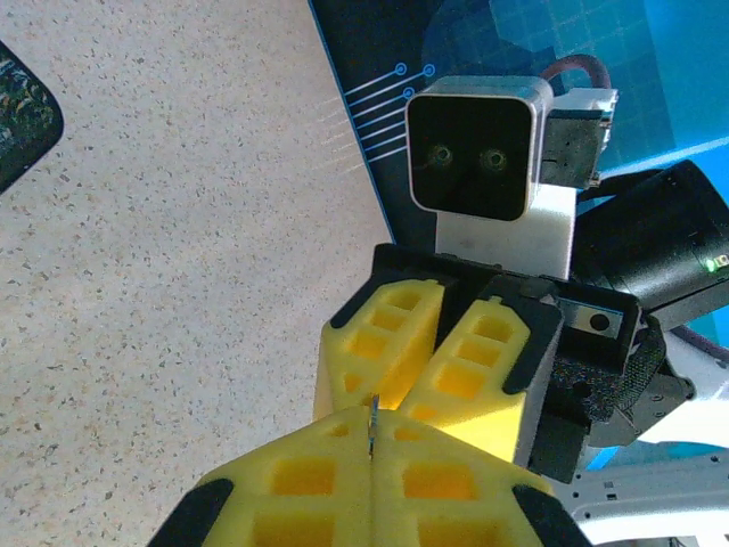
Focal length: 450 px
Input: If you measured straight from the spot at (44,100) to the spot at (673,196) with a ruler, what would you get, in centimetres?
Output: 24.2 cm
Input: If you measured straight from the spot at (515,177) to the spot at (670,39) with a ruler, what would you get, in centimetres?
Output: 59.2 cm
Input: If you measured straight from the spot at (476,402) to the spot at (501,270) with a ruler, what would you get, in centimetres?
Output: 6.5 cm
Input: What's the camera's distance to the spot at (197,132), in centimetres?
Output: 34.0 cm
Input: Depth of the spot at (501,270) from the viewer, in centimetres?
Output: 15.6 cm
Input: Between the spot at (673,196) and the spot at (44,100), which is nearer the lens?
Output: The spot at (44,100)
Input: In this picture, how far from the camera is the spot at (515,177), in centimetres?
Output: 14.0 cm
